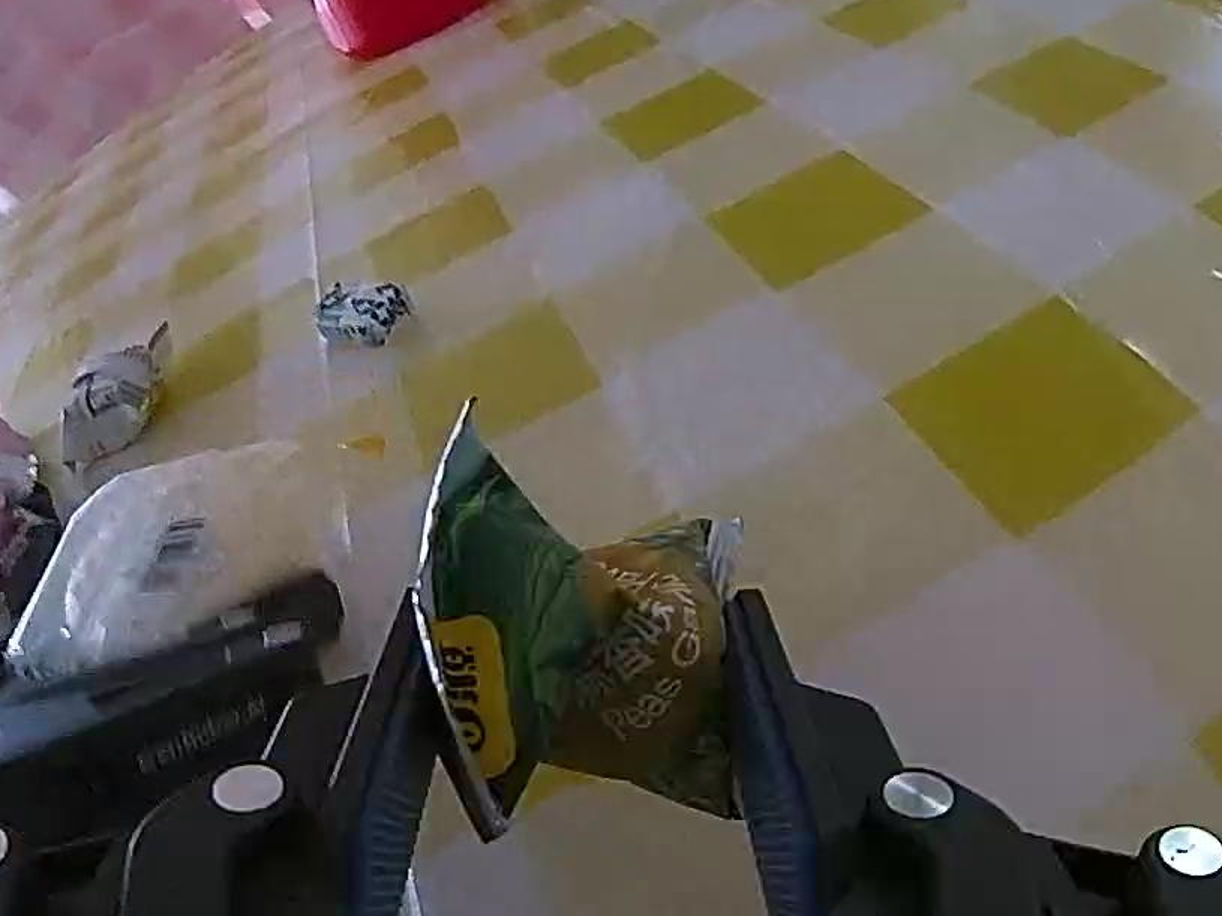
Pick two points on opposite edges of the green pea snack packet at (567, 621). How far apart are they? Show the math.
Real span ≈ 3.6 cm
Opposite edges: (417, 620), (721, 624)
Span in pixels = √((721 − 417)² + (624 − 620)²) = 304 px
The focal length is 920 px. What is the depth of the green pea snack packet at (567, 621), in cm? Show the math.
Depth = focal length × real span ÷ span in pixels = 920 × 3.6 ÷ 304 = 10.9 cm
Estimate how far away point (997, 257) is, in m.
0.233
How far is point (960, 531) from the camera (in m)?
0.178
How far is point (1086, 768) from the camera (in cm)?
13.1
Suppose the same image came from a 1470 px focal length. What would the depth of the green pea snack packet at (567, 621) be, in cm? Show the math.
Depth = focal length × real span ÷ span in pixels = 1470 × 3.6 ÷ 304 = 17.4 cm
